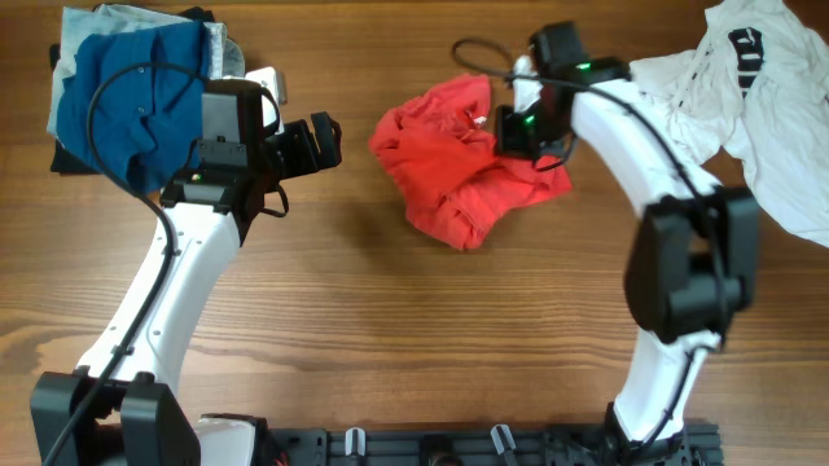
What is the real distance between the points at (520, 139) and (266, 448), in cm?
50.8
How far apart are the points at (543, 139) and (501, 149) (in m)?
0.057
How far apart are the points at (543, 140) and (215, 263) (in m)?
0.452
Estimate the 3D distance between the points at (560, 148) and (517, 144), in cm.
6.9
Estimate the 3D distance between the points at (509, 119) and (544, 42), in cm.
11.5
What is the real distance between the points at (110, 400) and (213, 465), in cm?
17.4
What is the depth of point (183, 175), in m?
0.562
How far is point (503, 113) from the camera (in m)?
0.803
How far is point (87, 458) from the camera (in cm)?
43.3
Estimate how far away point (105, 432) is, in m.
0.452
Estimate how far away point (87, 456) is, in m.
0.434
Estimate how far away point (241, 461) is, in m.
0.652
